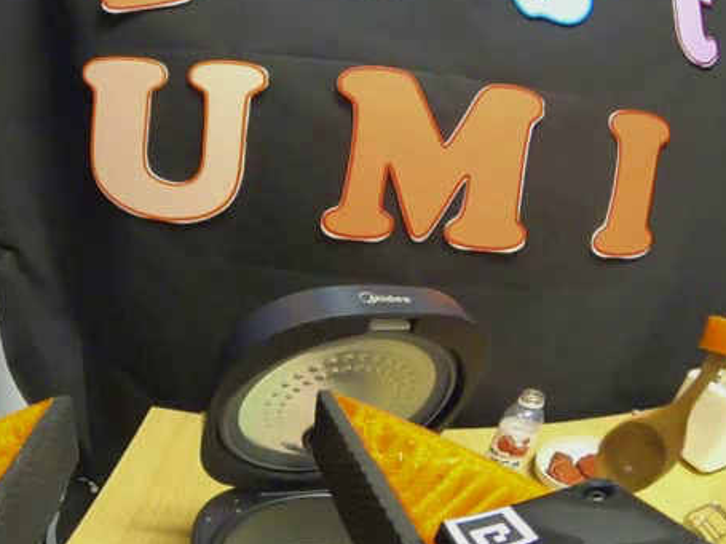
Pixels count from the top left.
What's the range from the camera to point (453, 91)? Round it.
77 centimetres.
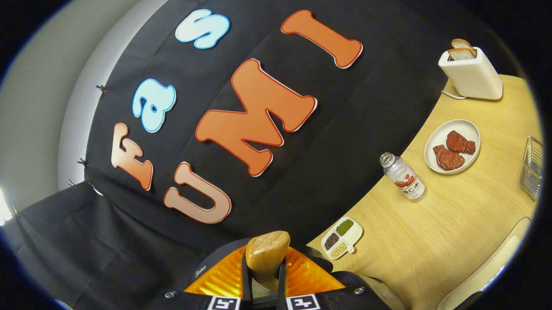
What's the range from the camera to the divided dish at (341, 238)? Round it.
55 centimetres.
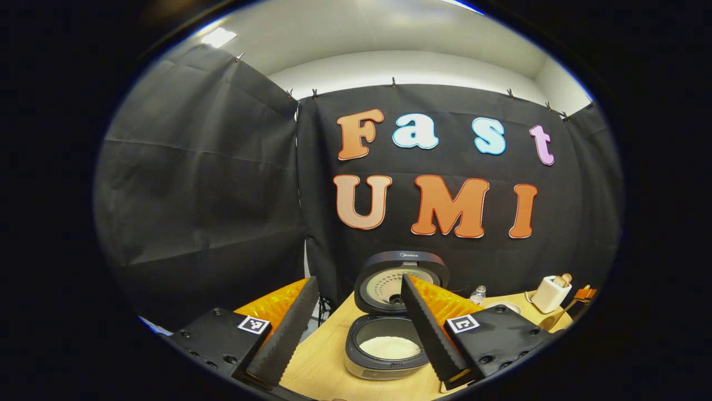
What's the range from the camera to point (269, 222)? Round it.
82 centimetres.
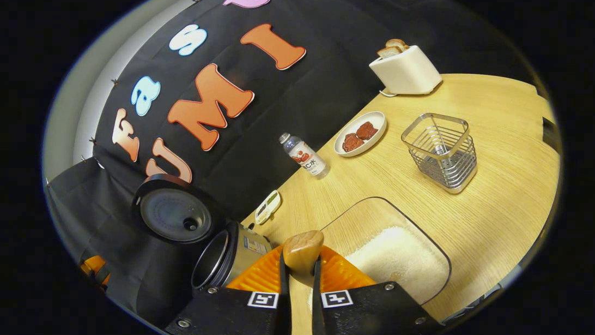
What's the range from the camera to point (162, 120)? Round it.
64 centimetres.
